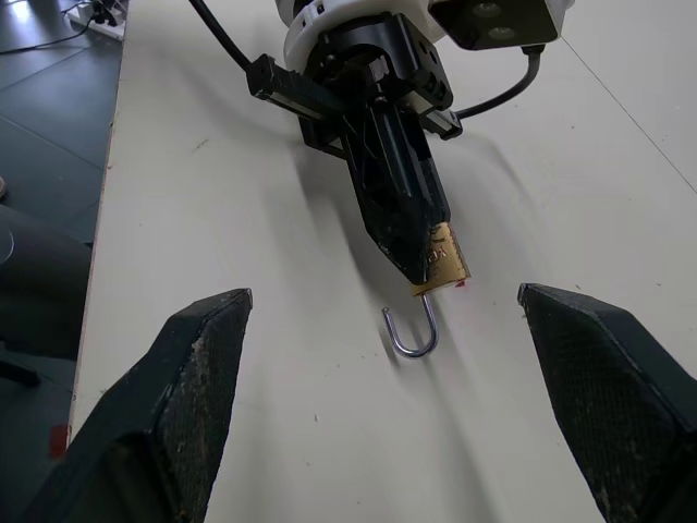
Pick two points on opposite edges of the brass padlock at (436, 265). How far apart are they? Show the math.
True span ≈ 2.1 cm
Endpoints: (429, 235), (441, 286)
Span in the image = √((441 − 429)² + (286 − 235)²) = 52 px
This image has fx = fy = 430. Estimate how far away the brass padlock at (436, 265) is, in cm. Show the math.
Depth = focal length × true span / span in the image = 430 × 2.1 / 52 = 17.4 cm
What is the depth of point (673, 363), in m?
0.065
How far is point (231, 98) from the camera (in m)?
0.255
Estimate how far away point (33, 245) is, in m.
0.331
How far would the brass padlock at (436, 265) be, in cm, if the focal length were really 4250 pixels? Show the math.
Depth = focal length × true span / span in the image = 4250 × 2.1 / 52 = 171.6 cm
